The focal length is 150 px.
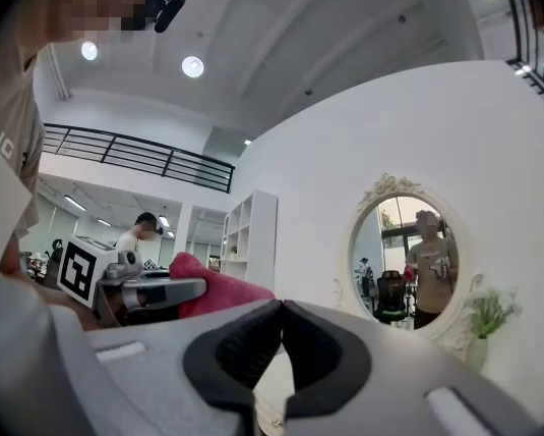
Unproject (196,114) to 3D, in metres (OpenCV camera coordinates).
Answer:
(-2.125, -2.869, 3.667)

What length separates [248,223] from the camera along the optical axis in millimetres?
1540

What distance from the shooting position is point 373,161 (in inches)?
28.26

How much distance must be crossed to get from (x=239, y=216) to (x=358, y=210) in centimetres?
146.8

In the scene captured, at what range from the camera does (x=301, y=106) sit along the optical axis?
412.0cm

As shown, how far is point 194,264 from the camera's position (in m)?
0.21

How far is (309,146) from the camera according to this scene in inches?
50.38

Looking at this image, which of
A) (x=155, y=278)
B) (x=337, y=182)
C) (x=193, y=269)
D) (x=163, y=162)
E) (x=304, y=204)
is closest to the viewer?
(x=155, y=278)

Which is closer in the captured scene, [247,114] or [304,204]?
[304,204]

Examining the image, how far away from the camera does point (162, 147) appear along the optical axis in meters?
3.13

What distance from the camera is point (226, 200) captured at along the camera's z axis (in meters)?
3.50

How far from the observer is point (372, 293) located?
0.60 m

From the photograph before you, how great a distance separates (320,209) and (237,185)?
2.49 metres

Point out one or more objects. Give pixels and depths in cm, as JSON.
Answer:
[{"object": "cloth", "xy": [216, 289], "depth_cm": 19.7}]

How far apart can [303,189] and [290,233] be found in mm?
376

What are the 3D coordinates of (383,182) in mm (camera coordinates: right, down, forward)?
(536, -176, 626)

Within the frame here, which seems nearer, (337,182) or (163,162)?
(337,182)

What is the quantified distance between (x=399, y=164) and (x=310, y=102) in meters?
4.72
